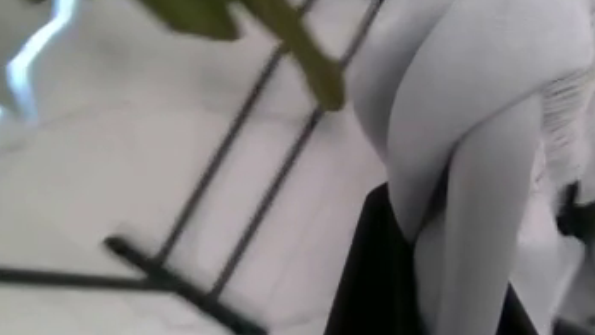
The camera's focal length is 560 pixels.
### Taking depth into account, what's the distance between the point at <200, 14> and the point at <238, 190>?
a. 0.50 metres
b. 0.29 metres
a. 0.50 metres

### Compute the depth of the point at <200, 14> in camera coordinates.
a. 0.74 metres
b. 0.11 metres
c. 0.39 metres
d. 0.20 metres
a. 0.74 metres

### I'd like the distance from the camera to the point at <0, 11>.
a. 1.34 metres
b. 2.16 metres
a. 1.34 metres

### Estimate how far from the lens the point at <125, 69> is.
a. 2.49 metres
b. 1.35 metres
b. 1.35 metres

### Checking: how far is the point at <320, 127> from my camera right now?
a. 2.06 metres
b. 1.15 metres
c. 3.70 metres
b. 1.15 metres

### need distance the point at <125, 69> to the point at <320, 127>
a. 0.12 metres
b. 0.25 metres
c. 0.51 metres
c. 0.51 metres

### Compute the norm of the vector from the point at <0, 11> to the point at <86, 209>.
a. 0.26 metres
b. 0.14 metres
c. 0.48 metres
c. 0.48 metres

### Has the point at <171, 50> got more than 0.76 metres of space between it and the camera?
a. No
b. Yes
b. Yes

